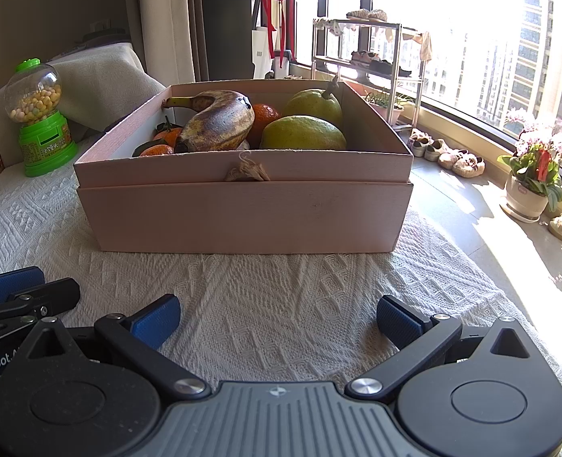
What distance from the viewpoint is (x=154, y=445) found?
3.8cm

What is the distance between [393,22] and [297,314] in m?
2.015

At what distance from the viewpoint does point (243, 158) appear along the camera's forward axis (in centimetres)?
14.6

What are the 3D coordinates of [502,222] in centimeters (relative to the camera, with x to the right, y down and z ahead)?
(103.4, -2.7, 112.6)

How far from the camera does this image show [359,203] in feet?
0.535

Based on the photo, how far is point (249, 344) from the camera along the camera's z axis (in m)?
0.138

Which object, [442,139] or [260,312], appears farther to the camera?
[442,139]

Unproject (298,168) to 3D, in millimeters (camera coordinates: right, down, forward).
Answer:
(9, -30, 151)

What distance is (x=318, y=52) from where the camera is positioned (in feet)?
8.649

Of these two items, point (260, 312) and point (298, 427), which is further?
point (260, 312)

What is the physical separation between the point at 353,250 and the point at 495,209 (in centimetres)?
144.9

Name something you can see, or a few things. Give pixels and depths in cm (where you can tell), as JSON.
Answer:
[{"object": "shoe rack", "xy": [371, 52]}, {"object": "pink cardboard box", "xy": [242, 214], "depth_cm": 16.4}, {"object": "potted flower", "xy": [532, 173], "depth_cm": 101.7}, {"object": "brown-spotted banana", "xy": [218, 121], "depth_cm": 17.4}]

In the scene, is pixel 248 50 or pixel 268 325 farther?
pixel 248 50

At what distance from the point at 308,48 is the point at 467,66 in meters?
1.786

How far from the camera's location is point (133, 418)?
0.141 feet

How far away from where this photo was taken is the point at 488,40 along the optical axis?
129.9cm

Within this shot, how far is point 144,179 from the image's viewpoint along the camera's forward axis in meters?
0.149

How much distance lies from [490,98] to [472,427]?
83.86 inches
